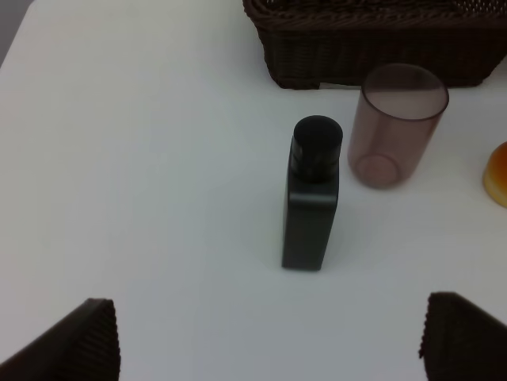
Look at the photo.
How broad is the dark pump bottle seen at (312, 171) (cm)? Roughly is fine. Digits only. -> 3
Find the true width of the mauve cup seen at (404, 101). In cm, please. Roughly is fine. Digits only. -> 6
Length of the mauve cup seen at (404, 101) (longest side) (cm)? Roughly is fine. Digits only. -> 11
